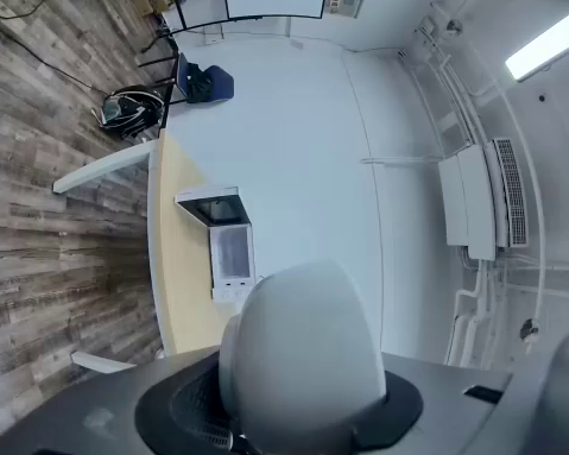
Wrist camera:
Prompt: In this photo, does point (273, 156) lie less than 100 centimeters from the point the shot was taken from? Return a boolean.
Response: false

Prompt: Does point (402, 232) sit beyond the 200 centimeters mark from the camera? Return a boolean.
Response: false

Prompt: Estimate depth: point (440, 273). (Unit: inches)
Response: Its depth is about 60.5 inches.

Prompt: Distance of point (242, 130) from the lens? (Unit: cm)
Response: I'd say 155.9 centimeters.

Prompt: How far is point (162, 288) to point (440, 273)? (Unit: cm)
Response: Just about 232.1 centimeters.

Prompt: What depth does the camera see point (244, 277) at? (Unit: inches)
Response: Its depth is about 34.7 inches.

